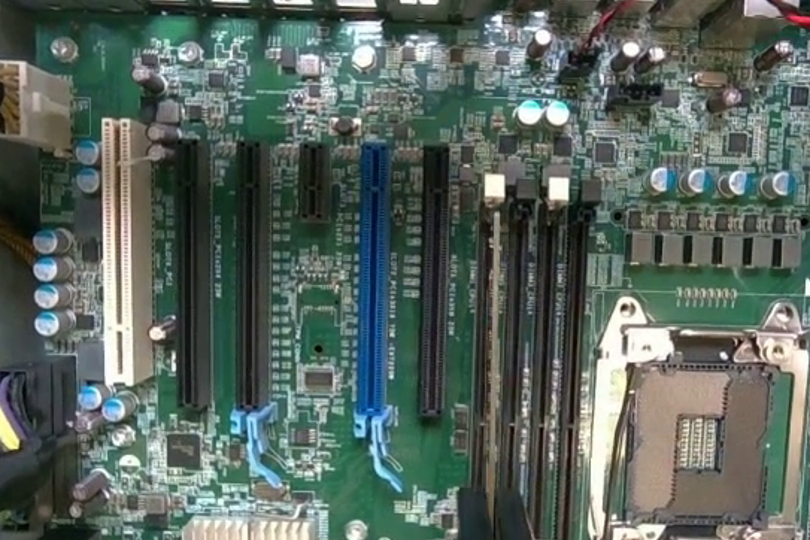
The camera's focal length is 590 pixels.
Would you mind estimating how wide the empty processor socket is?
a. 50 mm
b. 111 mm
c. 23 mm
a. 50 mm
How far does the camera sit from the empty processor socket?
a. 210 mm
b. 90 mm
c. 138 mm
a. 210 mm
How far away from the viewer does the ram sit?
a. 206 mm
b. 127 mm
a. 206 mm
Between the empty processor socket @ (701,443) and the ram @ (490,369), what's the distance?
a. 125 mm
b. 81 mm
b. 81 mm
